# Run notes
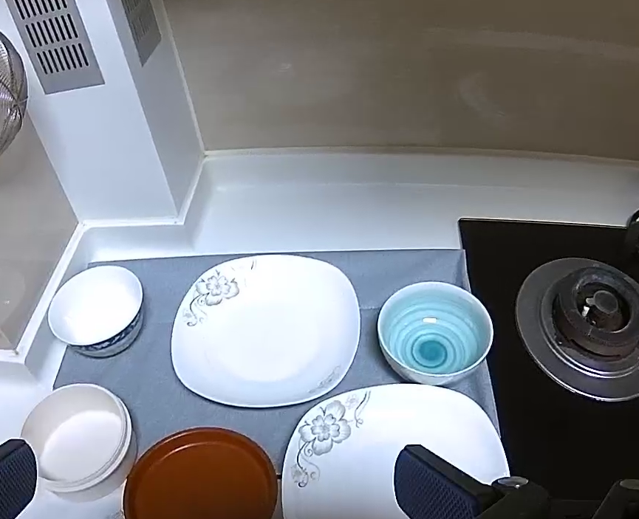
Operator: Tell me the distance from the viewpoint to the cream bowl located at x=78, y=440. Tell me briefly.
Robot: Around 0.530m.
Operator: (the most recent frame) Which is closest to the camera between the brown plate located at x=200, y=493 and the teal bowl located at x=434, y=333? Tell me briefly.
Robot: Pretty sure it's the brown plate.
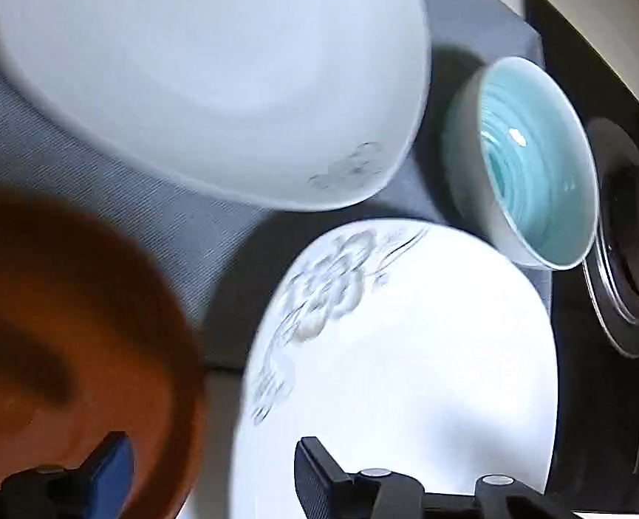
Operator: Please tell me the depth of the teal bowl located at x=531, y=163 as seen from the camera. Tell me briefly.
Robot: Estimated at 0.344m.
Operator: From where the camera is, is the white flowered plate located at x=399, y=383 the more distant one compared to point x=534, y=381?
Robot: no
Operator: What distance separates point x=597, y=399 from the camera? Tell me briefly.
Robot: Maybe 0.390m.
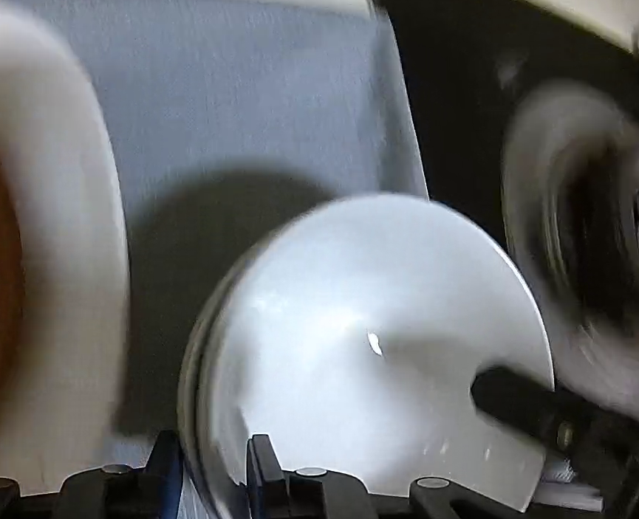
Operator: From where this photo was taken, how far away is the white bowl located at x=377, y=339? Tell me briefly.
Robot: 0.187m.
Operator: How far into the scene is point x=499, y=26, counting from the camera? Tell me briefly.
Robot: 0.303m, roughly.
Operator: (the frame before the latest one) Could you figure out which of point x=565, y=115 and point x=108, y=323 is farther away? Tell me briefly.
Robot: I'd go with point x=565, y=115.
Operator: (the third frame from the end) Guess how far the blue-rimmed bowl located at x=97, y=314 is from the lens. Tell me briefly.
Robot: That's 0.597m.
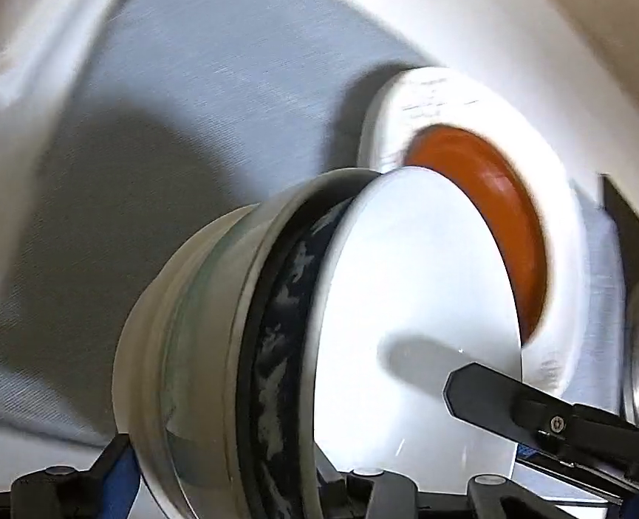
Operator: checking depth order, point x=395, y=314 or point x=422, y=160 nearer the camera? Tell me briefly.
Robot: It's point x=395, y=314.
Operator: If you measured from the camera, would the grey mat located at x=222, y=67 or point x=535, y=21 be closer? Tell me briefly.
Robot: It looks like the grey mat located at x=222, y=67 is nearer.
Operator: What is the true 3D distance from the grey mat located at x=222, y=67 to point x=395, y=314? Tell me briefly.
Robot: approx 0.168m
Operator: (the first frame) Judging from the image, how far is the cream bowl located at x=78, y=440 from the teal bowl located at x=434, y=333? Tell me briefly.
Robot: Straight line: 0.411m.
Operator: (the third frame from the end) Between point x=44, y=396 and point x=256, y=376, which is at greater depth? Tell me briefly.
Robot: It's point x=256, y=376.
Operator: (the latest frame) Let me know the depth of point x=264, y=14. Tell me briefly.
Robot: Estimated at 0.301m.
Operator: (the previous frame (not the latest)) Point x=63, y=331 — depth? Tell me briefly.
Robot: Close to 0.150m.
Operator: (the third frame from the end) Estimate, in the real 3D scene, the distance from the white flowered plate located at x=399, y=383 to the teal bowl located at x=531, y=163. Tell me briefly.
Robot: Estimated: 0.179m.
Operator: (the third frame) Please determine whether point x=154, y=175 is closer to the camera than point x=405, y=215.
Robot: no
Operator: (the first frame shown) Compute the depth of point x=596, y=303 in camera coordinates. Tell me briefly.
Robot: Its depth is about 0.585m.
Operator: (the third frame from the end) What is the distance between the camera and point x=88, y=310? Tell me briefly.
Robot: It's roughly 0.185m from the lens.
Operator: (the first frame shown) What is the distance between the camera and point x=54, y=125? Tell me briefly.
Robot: 0.600m from the camera.
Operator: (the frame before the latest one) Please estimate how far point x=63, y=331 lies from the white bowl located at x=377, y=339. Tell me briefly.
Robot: I get 0.103m.
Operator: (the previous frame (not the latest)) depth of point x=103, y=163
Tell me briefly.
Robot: It's about 0.156m away.
